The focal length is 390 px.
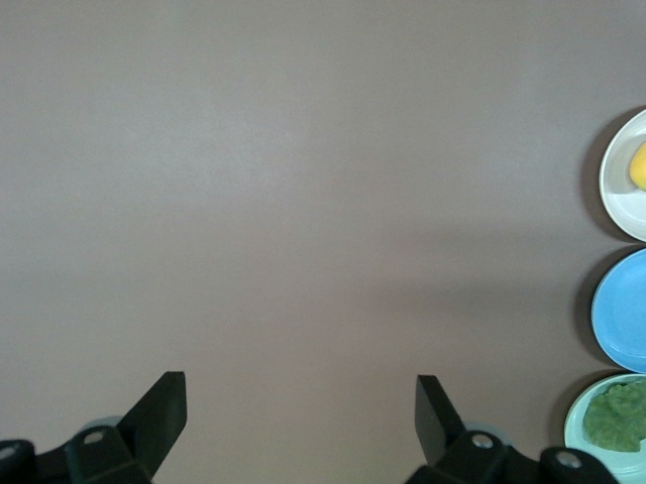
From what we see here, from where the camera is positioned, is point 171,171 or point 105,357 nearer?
point 171,171

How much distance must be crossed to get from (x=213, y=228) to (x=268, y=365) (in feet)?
0.769

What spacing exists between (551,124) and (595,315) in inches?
11.37

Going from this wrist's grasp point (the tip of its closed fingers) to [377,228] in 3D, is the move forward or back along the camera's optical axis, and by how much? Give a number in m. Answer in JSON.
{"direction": "forward", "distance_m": 0.424}

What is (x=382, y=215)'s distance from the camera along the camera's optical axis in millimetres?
585

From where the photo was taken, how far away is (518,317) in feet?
1.967

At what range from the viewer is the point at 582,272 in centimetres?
58.6

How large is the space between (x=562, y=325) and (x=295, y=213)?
0.446 m

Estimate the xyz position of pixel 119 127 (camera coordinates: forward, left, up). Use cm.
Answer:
(58.0, 30.9, 17.8)

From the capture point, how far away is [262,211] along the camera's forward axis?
591mm

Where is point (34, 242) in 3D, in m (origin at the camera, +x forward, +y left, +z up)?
(0.610, 0.458, 0.006)

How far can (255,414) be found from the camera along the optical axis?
639 millimetres

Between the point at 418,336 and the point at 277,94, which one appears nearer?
the point at 277,94

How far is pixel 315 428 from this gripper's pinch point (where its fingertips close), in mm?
530

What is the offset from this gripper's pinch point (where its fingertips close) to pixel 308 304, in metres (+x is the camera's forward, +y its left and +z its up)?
(0.444, 0.017, -0.027)

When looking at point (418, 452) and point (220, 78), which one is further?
point (418, 452)

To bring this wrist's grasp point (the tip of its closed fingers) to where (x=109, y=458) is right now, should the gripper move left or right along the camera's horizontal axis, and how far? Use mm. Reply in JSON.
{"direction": "left", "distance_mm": 43}

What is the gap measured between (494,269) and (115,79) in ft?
2.070

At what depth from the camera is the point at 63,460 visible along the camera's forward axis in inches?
3.95

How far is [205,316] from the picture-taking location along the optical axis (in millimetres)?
618

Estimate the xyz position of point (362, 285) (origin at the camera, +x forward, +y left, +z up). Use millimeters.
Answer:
(601, -56, -61)

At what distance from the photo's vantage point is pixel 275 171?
0.582 metres

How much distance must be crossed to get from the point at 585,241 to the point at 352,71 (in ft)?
1.401

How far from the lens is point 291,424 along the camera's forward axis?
25.15 inches

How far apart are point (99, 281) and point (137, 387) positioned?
185 millimetres
